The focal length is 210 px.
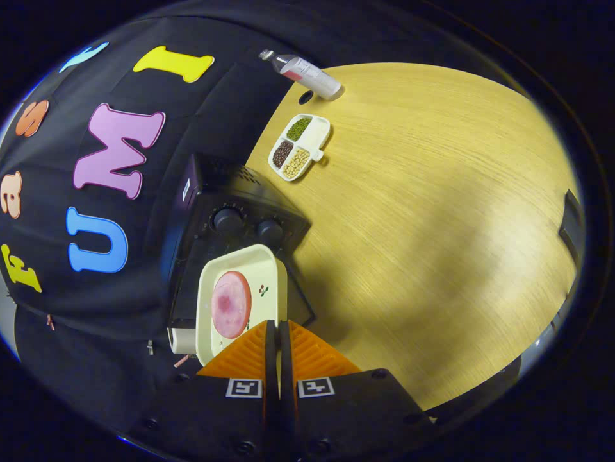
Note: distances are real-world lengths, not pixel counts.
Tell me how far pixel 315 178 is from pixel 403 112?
20.7cm

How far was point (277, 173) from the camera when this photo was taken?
46.7 cm

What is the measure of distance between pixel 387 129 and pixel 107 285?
1164 millimetres

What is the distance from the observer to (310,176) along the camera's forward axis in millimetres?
377

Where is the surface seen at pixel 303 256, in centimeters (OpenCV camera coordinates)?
(-0.6, 5.0, 35.0)

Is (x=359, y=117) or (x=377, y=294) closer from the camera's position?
(x=377, y=294)

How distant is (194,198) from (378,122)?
29.4 centimetres

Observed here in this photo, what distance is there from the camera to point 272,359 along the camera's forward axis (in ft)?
0.286

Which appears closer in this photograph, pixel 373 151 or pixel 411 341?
pixel 411 341

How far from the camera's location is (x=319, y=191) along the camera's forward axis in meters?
0.352

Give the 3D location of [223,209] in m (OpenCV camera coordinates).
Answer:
(-0.101, -0.031, 0.238)

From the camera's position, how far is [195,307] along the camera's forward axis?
305mm

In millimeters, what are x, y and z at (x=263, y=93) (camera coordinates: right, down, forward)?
(-139, -606, 625)

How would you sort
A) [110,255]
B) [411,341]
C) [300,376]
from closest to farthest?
[300,376]
[411,341]
[110,255]

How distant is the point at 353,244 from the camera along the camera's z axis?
0.281 m

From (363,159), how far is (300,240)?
0.611ft

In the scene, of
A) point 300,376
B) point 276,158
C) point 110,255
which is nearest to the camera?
point 300,376

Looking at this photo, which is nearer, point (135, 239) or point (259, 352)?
point (259, 352)

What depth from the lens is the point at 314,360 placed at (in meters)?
0.087

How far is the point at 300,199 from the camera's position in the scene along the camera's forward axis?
38.4cm

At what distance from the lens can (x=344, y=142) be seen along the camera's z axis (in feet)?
1.066

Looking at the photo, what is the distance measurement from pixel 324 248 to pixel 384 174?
0.152m

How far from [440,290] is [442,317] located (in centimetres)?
3.3
